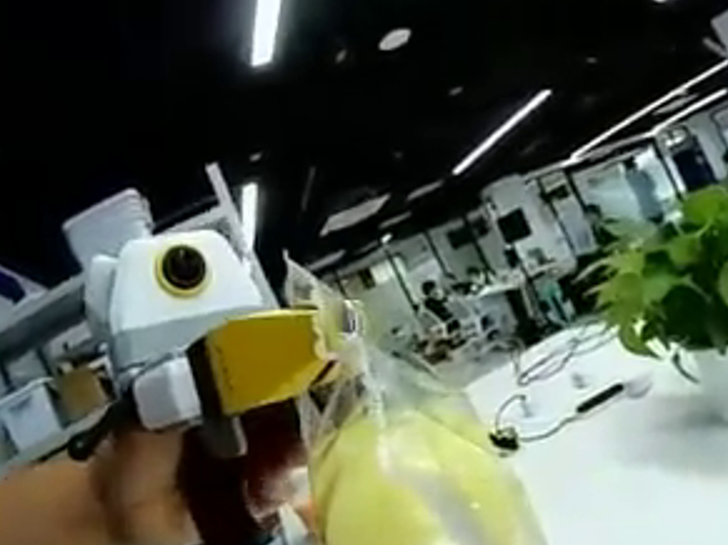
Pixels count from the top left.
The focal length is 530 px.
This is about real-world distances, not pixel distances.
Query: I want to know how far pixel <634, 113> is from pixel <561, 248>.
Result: 6.0 feet
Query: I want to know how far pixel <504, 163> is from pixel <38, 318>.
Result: 17.2 feet
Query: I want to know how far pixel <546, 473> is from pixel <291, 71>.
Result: 10.2 feet
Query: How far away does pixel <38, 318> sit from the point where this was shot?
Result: 6.6 feet
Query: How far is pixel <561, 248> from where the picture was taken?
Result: 18.7 feet
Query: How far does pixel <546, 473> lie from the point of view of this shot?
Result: 2.5 feet
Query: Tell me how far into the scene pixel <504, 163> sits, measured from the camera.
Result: 19.7 feet
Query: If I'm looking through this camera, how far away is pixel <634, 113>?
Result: 17.3 feet
